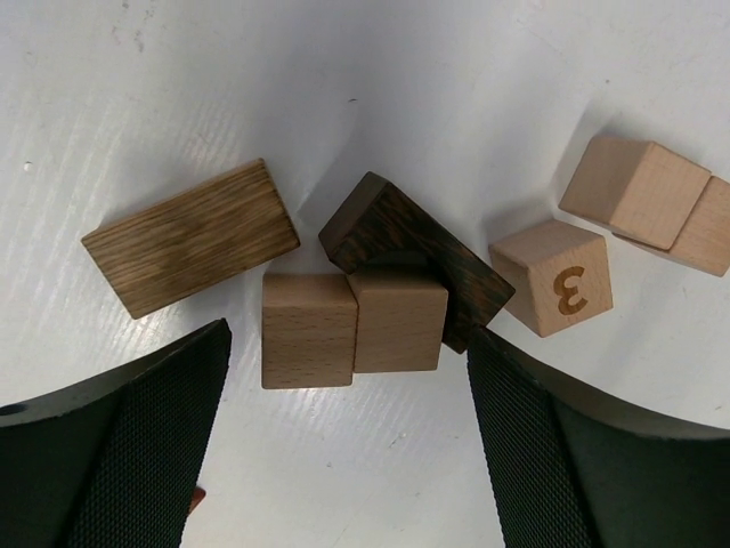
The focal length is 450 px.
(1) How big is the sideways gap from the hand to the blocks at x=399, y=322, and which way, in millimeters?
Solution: 18 millimeters right
